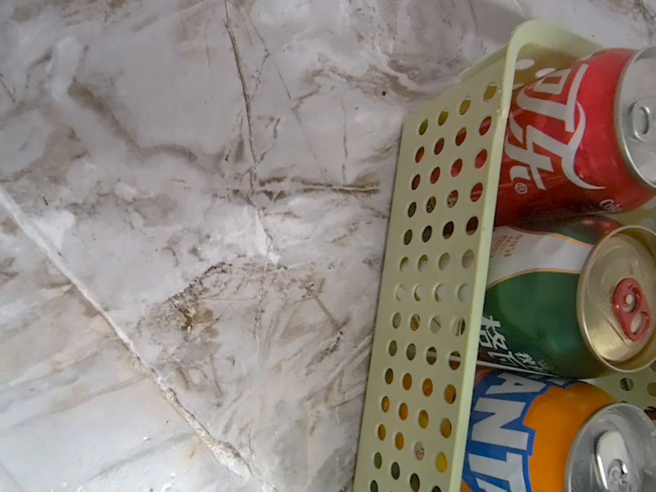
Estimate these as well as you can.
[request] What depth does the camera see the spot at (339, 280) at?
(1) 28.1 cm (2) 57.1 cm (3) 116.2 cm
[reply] (1) 28.1 cm
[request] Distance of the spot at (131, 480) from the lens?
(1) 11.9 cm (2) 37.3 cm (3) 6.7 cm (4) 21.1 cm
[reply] (4) 21.1 cm
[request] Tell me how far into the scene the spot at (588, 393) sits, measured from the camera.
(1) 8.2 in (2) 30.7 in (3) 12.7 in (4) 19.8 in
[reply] (1) 8.2 in
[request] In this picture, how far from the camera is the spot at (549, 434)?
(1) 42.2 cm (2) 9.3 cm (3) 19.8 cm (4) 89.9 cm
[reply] (3) 19.8 cm
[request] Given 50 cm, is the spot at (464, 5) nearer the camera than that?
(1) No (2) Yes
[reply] (2) Yes
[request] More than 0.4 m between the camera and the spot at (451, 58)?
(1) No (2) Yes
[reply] (1) No
